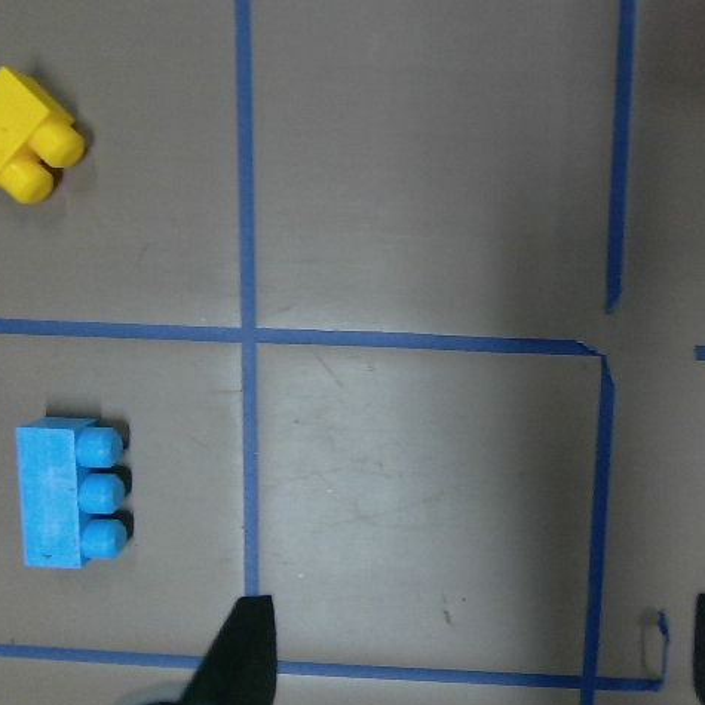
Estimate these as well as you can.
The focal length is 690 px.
Projected onto the approach axis, the distance from the fingertips to the blue block comes to 0.279 m.
The lateral move that lines the hand up with the blue block is 0.256 m left.
